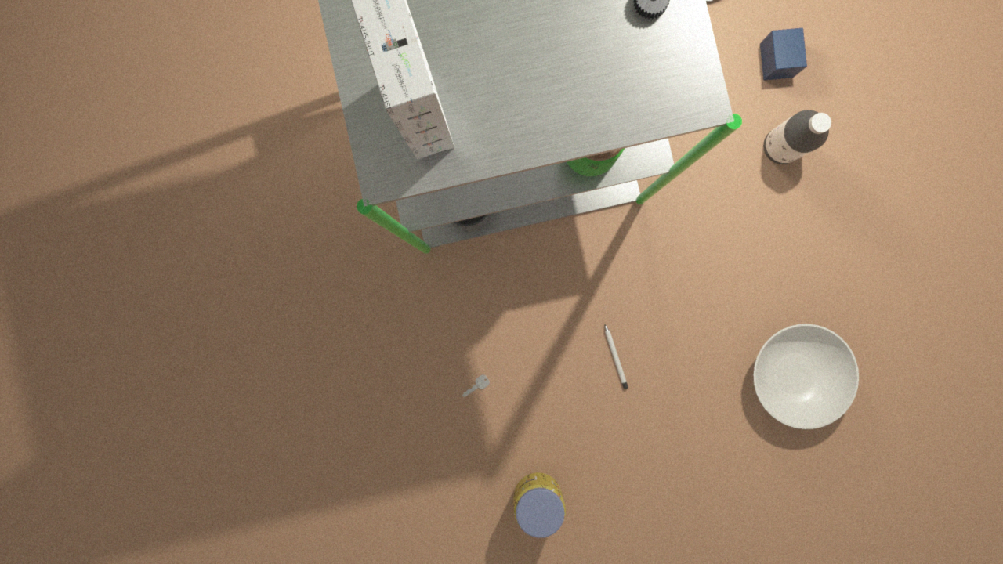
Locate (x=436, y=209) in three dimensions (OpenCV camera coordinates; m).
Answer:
(-0.091, -0.100, 1.142)

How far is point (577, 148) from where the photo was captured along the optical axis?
840 millimetres

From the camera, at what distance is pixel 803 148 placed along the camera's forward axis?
132.0cm

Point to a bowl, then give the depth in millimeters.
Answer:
[805,376], 1435 millimeters

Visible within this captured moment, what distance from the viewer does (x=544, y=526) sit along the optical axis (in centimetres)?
131.3

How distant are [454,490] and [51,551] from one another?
2.341ft

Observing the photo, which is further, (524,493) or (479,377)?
(479,377)

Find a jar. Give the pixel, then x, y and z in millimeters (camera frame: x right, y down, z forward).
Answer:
(539,505), at (60, 356, 1314)

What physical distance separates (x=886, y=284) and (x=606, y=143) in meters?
0.839

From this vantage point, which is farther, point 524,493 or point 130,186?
point 130,186

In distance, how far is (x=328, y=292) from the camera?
1.453 meters

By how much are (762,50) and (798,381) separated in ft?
1.909

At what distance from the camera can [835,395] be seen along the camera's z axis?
1408 millimetres

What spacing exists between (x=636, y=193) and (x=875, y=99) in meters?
0.454

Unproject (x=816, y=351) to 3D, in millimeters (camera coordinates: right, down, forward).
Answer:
(545, 120, 1429)

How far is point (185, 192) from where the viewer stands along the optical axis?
1.462 metres

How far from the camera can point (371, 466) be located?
1.443 meters

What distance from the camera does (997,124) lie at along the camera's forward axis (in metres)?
1.448

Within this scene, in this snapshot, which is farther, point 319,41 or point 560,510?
point 319,41
